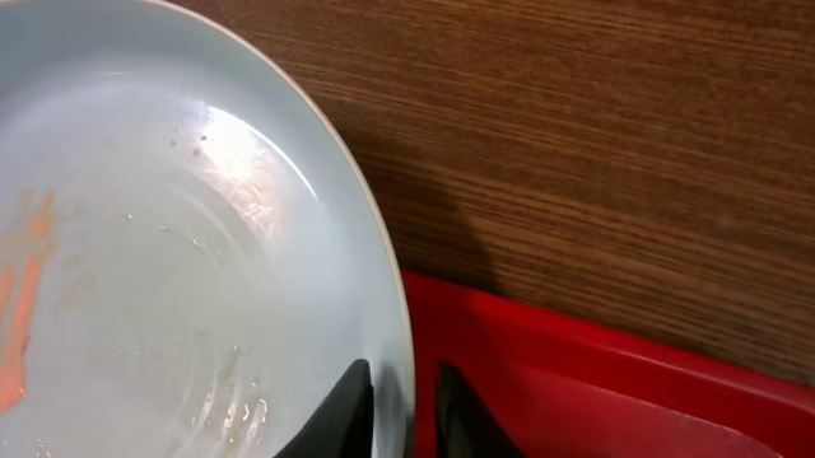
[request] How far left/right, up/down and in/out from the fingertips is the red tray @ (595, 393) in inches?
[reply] right: 2.0 inches, down: 0.5 inches and forward: 0.3 inches
